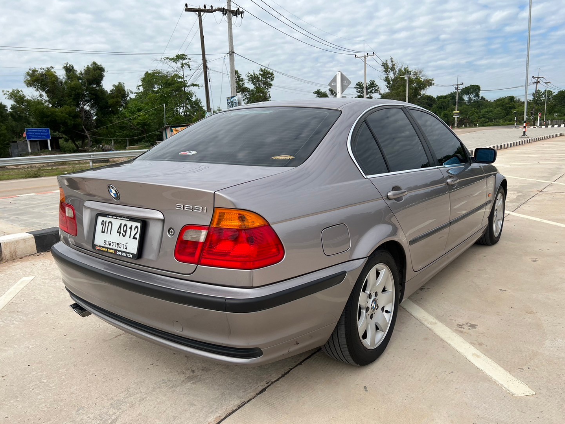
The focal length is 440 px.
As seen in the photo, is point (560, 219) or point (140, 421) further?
point (560, 219)

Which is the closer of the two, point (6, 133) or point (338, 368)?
point (338, 368)

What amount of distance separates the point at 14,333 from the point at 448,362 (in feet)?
9.17

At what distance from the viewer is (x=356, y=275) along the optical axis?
2195 mm

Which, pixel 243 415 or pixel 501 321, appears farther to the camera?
pixel 501 321

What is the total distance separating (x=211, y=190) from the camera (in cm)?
185

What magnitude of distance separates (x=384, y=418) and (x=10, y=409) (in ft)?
5.97

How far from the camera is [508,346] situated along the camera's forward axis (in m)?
2.67

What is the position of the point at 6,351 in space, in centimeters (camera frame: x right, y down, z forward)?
(-172, 87, 274)

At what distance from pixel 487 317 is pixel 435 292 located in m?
0.52

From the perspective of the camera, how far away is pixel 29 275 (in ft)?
13.6

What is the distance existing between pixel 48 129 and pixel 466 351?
38.4 metres

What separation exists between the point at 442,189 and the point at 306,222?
1.61 metres

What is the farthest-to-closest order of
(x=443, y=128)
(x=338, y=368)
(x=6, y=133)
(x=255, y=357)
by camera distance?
(x=6, y=133)
(x=443, y=128)
(x=338, y=368)
(x=255, y=357)

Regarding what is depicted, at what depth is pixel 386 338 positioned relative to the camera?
2.62 m

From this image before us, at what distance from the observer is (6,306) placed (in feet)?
11.3

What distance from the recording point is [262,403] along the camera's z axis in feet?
7.14

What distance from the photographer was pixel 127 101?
56.0 meters

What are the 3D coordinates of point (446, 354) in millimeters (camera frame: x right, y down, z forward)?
(966, 837, 2597)

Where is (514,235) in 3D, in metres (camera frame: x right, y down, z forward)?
(2.76, 0.28, 5.26)

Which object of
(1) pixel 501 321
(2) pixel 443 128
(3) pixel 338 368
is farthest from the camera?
(2) pixel 443 128

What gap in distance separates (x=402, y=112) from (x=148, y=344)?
239 cm

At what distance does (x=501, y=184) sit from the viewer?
4.84 metres
